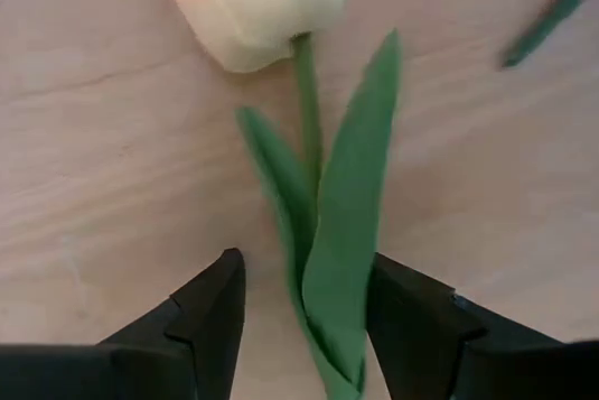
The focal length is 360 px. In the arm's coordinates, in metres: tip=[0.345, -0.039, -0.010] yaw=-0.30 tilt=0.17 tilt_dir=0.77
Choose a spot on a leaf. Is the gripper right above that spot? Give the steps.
Leaf: pixel (355, 337)
Where the gripper would land: (296, 268)
Gap right in the picture ≈ 0.016 m
Gap up in the picture ≈ -0.018 m
Picture right, in the arm's axes = (cos(yaw), sin(yaw)) = (cos(-0.30), sin(-0.30)) = (0.955, -0.296)
Picture up, in the arm's axes = (-sin(yaw), cos(yaw)) = (0.296, 0.955)
Move = gap right × picture right + gap up × picture up = 0.016 × (0.955, -0.296) + (-0.018) × (0.296, 0.955) = (0.010, -0.022) m
Goal = tip + move = (0.345, -0.039) + (0.010, -0.022) = (0.355, -0.061) m
Length of the move = √(0.010² + (-0.022)²) = 0.024 m
Lined up (within 0.02 m)? 0.024 ≥ 0.02, so no
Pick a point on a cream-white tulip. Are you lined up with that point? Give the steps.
Cream-white tulip: pixel (254, 28)
Where the gripper would land: (296, 268)
Gap right in the picture ≈ -0.013 m
Gap up in the picture ≈ 0.065 m
Picture right, in the arm's axes = (cos(yaw), sin(yaw)) = (cos(-0.30), sin(-0.30)) = (0.955, -0.296)
Picture up, in the arm's axes = (-sin(yaw), cos(yaw)) = (0.296, 0.955)
Move = gap right × picture right + gap up × picture up = -0.013 × (0.955, -0.296) + 0.065 × (0.296, 0.955) = (0.007, 0.066) m
Goal = tip + move = (0.345, -0.039) + (0.007, 0.066) = (0.352, 0.027) m
Length of the move = √(0.007² + 0.066²) = 0.066 m
Lined up (within 0.02 m)? 0.066 ≥ 0.02, so no
